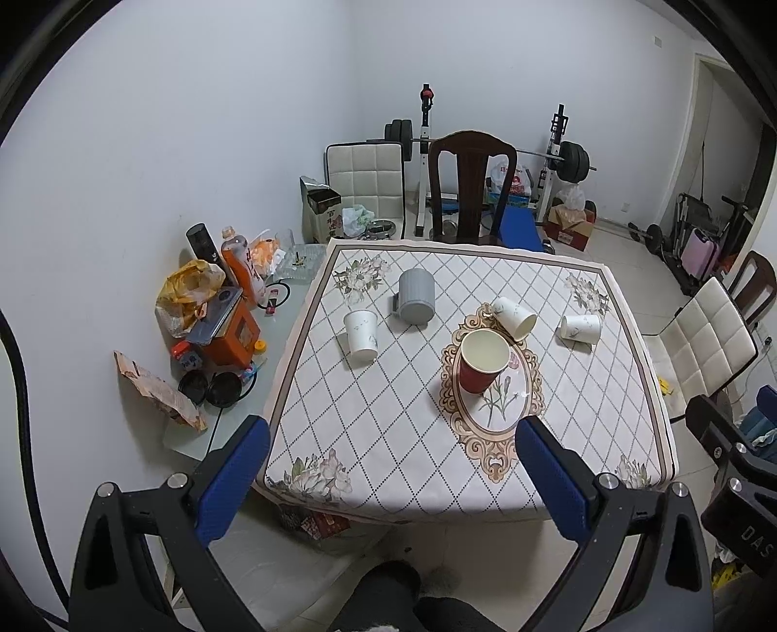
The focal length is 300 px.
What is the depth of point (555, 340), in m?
0.627
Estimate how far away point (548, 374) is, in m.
0.573
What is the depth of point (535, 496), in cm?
41.8
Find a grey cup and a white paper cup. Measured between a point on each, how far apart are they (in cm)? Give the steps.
Grey cup: at (413, 304), depth ≈ 61.8 cm
White paper cup: at (360, 323), depth ≈ 60.2 cm
Offset in the image plane ≈ 11.7 cm
Depth offset = 61.8 − 60.2 = 1.6 cm
Straight-line distance = √(offset in the image plane² + depth offset²) = √(11.7² + 1.6²) = 11.8 cm
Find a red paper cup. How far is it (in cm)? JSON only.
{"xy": [484, 347], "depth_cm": 49.8}
